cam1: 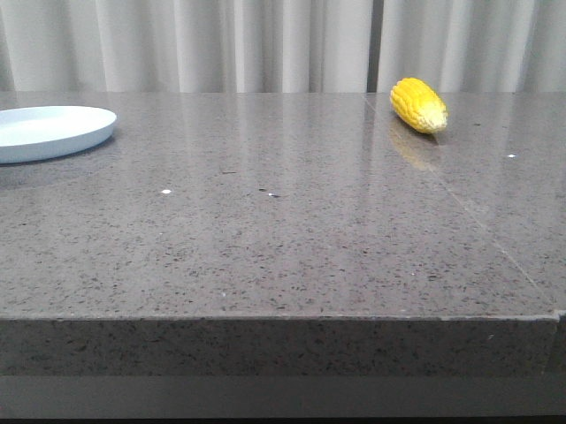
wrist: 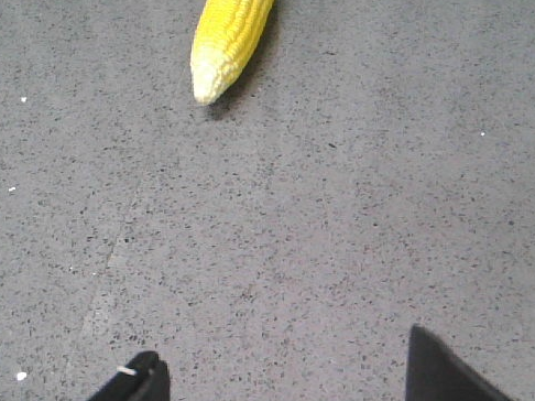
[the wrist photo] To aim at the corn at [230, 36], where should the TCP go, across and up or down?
4.1 cm to the left / 6.9 cm up

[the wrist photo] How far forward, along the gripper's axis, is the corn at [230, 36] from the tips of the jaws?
31.5 cm

